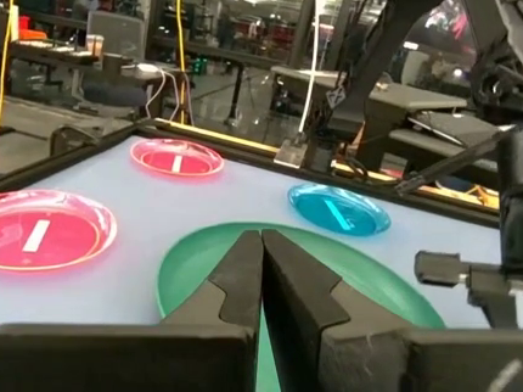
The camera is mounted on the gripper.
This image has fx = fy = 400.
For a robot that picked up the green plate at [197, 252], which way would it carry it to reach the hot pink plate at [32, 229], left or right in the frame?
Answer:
left
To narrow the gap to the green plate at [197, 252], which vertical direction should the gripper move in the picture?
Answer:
down
